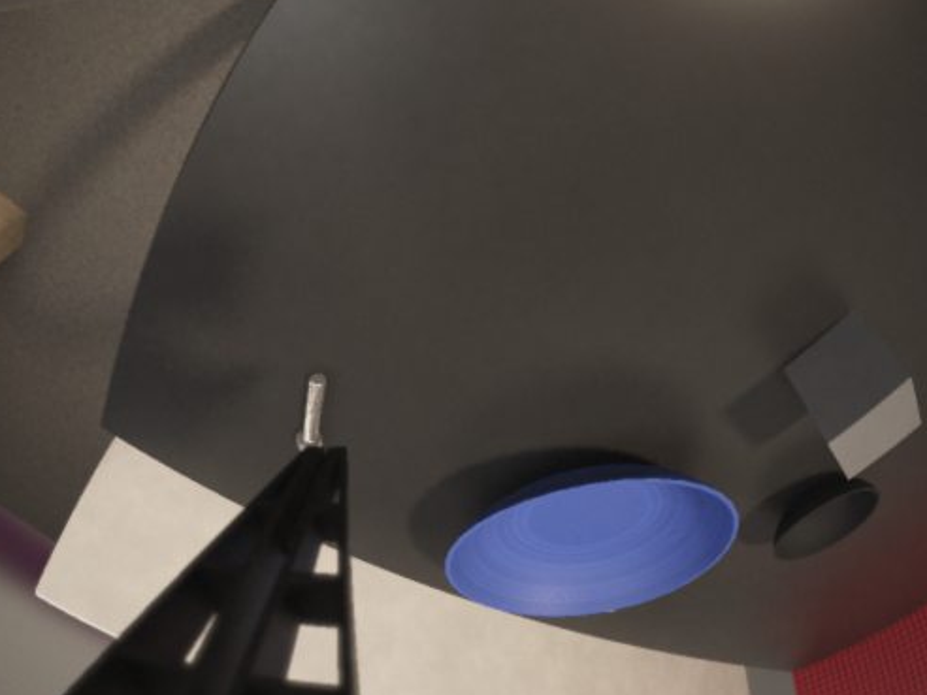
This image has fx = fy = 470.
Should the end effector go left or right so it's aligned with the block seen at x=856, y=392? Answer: right
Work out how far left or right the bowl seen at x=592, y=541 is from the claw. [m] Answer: right 0.140
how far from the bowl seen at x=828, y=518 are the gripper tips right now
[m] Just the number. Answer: 0.403
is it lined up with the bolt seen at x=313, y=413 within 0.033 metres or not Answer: no
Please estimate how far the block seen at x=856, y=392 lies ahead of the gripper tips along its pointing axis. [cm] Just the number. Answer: 4.2
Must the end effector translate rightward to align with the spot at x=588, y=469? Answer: yes
